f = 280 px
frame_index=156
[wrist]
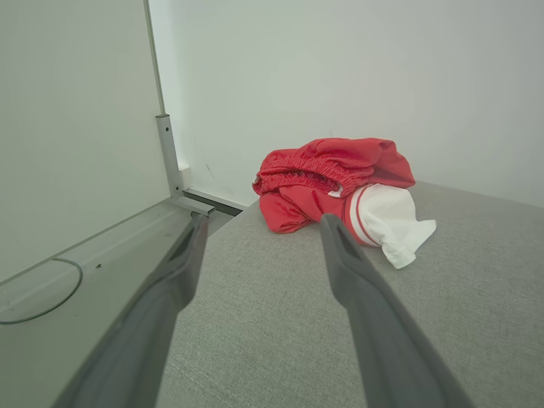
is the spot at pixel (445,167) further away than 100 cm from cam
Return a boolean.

False

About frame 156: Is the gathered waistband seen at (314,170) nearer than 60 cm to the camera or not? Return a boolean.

True

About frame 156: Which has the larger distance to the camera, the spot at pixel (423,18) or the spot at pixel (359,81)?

The spot at pixel (359,81).

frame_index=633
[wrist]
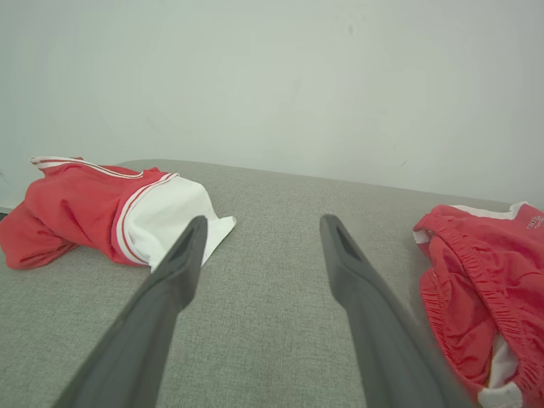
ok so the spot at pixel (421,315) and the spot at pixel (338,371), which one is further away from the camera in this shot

The spot at pixel (421,315).

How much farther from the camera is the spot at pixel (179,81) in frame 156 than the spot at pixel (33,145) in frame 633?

26.8 cm.

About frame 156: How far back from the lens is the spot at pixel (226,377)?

21.4 cm.

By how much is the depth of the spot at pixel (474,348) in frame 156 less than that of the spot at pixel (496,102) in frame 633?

34.5 cm.

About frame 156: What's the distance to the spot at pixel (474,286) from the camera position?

27.8 cm.

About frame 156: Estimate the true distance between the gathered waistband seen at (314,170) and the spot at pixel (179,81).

74.7 cm.

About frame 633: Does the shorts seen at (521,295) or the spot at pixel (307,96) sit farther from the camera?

The spot at pixel (307,96).

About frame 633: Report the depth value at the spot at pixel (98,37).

55.0 cm.

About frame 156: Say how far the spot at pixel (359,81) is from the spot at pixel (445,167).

28.2 cm.

